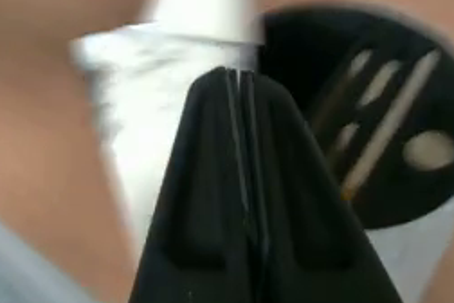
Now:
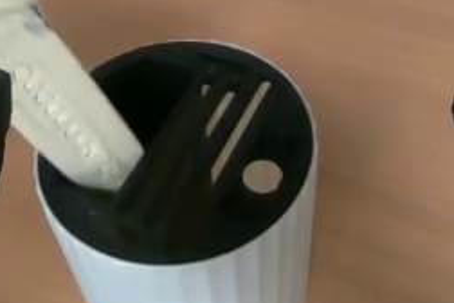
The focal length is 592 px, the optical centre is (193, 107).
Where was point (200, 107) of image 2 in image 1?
[359, 73]
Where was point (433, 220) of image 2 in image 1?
out of view
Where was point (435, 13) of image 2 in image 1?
out of view
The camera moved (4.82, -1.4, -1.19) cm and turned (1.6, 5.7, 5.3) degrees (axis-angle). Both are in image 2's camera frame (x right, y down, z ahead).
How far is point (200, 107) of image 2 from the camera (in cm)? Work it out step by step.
Same point in image 1: (359, 73)
Lens distortion: small
With the camera's turn undone = (359, 73) rotated by (-1.6, -5.7, -5.3) degrees = (294, 78)
Parallax in x = 294 - 200 = 94 px
Pixels from centre = 294 - 193 = 101 px
Depth = (focal length * move right - pixels from centre * move ahead) / parallax = (592 * 4.82 - 101 * (-1.19)) / 94 = (2853.44 - (-120.19)) / 94 = 2973.63 / 94 = 31.6 cm
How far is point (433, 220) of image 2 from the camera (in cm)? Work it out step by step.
Same point in image 1: out of view, so can't triangulate
Depth by eye ~ 49.2 cm
